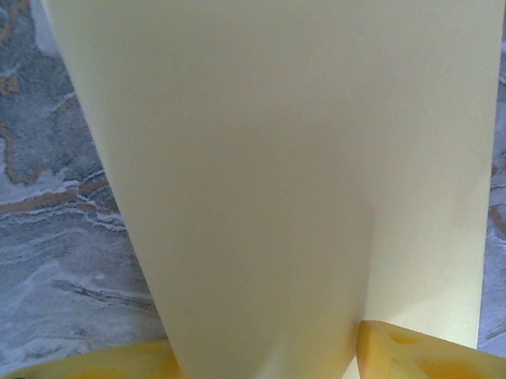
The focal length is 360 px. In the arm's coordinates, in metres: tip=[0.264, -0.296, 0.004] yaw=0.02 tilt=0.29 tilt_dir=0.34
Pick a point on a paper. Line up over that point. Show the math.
Paper: pixel (313, 172)
Where the gripper would land: (268, 342)
Error right in the picture ≈ 0.010 m
Error up in the picture ≈ 0.046 m
Picture right, in the arm's axes = (cos(yaw), sin(yaw)) = (cos(0.02), sin(0.02)) = (1.000, 0.020)
Picture up, in the arm's axes = (-sin(yaw), cos(yaw)) = (-0.020, 1.000)
Move = error right × picture right + error up × picture up = 0.010 × (1.000, 0.020) + 0.046 × (-0.020, 1.000) = (0.009, 0.046) m
Target = tip + move = (0.264, -0.296) + (0.009, 0.046) = (0.273, -0.250) m
Distance to move = √(0.009² + 0.046²) = 0.047 m
Lined up before moving (within 0.02 m)? 0.047 ≥ 0.02, so no
